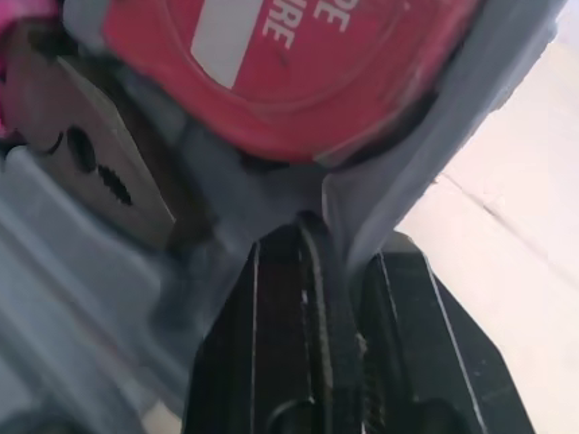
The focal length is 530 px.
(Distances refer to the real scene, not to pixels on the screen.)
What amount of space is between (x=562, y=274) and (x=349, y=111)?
0.734 feet

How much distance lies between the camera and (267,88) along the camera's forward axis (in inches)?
3.15

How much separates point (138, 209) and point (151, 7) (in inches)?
1.51

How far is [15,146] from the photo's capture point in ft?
0.395

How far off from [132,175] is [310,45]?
1.87 inches

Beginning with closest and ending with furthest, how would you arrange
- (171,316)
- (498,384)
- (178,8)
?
(498,384) → (178,8) → (171,316)

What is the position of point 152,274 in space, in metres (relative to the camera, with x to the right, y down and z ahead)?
(-0.027, 0.011, 0.105)

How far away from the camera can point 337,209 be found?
0.262ft

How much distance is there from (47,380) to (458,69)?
93mm

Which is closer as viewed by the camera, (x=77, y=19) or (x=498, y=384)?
(x=498, y=384)

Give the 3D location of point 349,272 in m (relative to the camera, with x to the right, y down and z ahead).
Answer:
(0.009, 0.008, 0.077)

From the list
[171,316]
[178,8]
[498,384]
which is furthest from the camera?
[171,316]

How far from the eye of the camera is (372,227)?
0.075 meters

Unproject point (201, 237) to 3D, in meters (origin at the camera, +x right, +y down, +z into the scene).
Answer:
(-0.017, 0.004, 0.105)

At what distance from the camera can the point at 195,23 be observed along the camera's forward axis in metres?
0.083

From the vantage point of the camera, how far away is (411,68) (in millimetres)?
68

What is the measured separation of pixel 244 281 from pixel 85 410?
0.053m

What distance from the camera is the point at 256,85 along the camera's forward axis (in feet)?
0.264

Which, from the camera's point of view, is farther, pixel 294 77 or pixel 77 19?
pixel 77 19

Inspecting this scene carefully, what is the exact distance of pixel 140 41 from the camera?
91mm

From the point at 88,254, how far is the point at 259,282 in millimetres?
57

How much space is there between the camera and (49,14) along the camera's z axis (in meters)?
0.112

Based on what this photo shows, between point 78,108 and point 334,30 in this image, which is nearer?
point 334,30
